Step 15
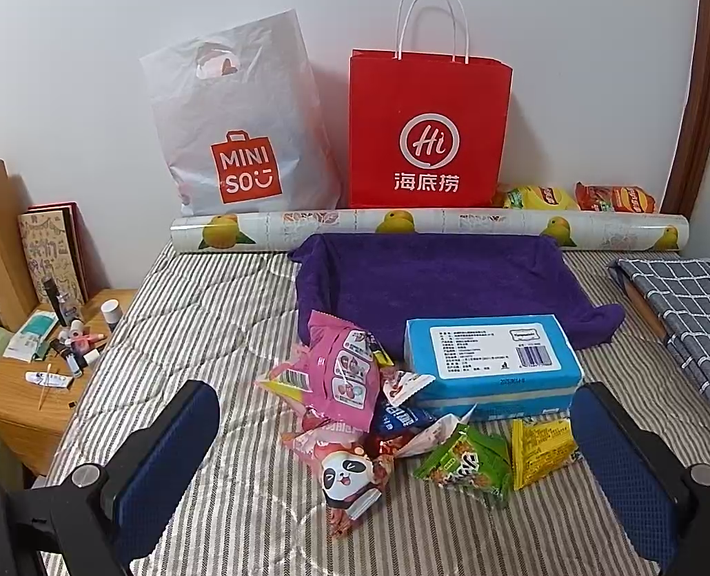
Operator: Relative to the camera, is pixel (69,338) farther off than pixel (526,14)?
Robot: yep
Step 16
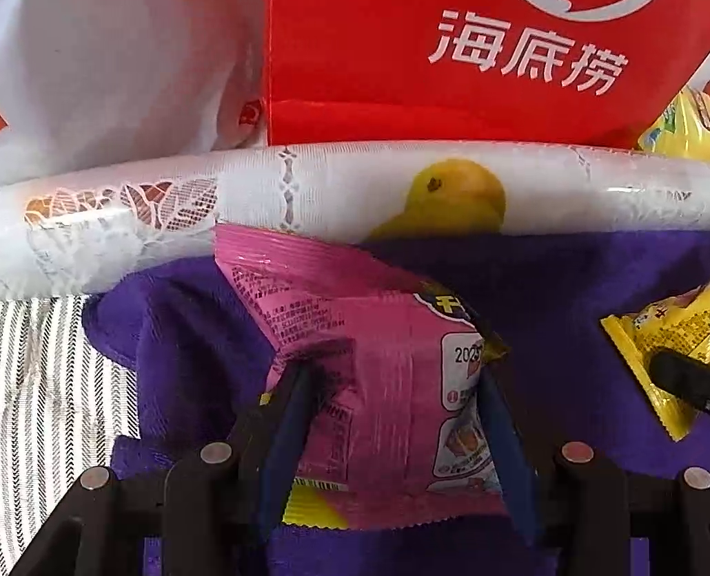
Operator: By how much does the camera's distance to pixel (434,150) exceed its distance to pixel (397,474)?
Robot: roughly 3.8 cm
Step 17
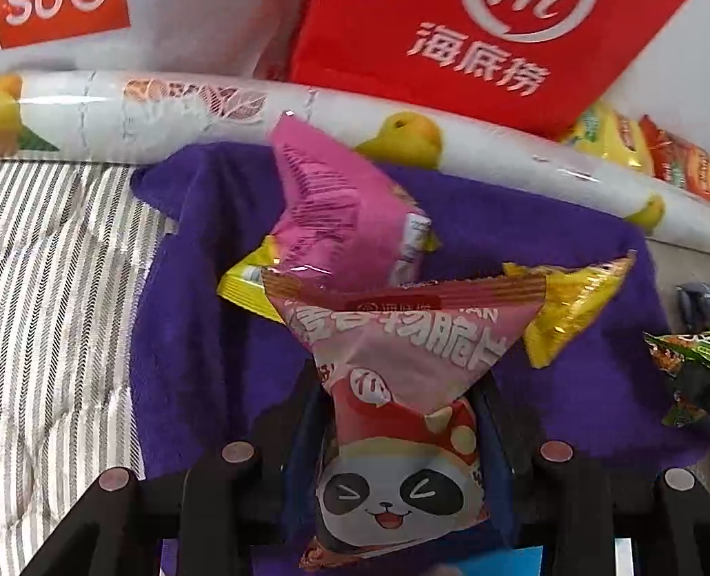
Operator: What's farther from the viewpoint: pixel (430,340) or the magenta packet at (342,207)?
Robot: the magenta packet at (342,207)
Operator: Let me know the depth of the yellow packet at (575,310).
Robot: roughly 23.2 cm
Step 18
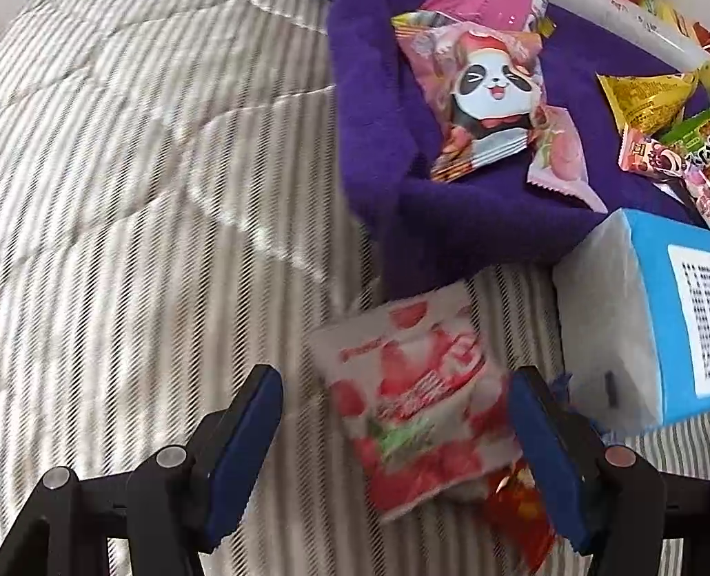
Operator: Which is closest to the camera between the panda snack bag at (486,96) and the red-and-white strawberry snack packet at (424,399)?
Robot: the red-and-white strawberry snack packet
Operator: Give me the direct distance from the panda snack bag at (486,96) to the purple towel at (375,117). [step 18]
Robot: roughly 5.2 cm
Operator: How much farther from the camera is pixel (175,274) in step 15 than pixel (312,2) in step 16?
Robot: 44.2 cm
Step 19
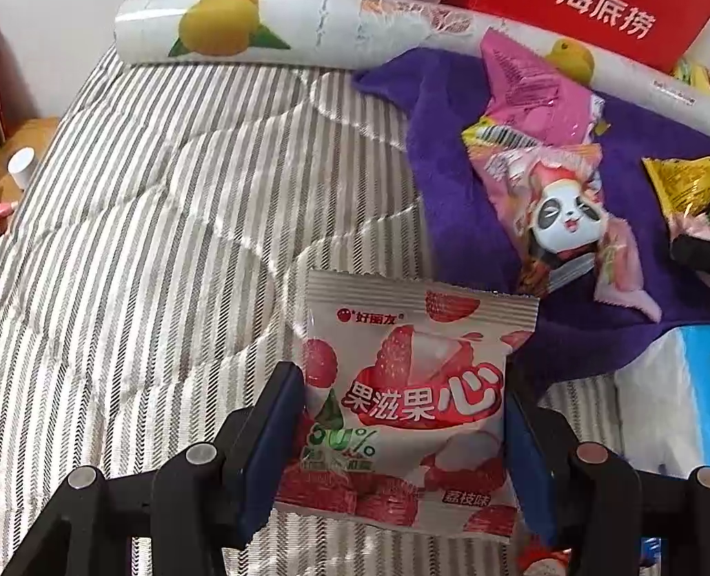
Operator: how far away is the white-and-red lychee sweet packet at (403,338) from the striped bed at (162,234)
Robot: roughly 15.4 cm
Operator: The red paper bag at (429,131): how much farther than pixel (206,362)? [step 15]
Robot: roughly 11.5 cm
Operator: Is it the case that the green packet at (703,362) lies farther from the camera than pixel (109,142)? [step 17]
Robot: nope
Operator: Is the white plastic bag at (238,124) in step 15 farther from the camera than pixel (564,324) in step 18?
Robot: yep
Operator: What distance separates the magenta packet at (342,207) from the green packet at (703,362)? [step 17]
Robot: roughly 19.6 cm
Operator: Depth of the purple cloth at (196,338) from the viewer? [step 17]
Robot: roughly 16.3 cm
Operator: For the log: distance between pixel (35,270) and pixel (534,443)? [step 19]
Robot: roughly 23.8 cm
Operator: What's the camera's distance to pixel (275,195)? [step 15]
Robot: roughly 57.6 cm
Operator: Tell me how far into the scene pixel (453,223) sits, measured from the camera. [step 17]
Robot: roughly 26.6 cm
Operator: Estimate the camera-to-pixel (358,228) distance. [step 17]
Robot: roughly 18.0 cm
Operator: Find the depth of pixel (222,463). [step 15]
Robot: roughly 33.2 cm
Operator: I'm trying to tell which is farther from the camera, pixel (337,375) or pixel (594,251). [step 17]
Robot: pixel (594,251)
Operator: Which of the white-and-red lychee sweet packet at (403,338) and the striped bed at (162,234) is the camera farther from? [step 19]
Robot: the striped bed
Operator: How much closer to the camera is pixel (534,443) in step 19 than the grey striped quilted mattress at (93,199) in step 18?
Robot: 7.7 cm
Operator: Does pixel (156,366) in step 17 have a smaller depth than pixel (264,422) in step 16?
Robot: nope
